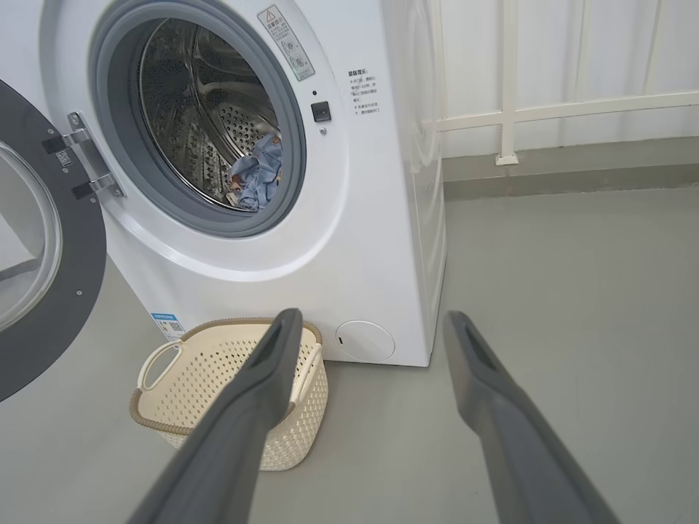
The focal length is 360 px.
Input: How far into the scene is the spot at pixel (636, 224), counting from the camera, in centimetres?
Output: I'd say 88.0cm.
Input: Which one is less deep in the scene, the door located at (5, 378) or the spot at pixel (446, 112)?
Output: The door located at (5, 378), I think.
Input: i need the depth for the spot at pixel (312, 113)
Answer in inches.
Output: Estimated at 16.9in.
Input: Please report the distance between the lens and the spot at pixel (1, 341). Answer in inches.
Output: Its depth is about 17.9in.
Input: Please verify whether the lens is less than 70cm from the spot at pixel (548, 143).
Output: No
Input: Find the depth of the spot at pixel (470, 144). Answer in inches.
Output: That's 47.0in.
